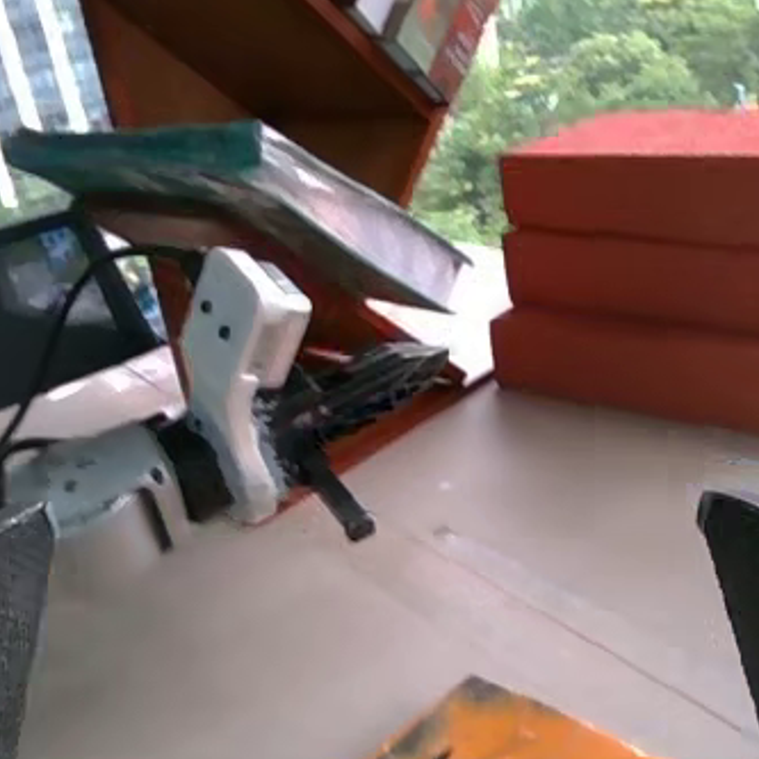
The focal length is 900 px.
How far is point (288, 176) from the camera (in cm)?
39.4
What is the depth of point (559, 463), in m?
0.50
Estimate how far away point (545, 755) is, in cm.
29.5
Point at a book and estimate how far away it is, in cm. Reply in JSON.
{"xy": [238, 181], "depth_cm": 39.3}
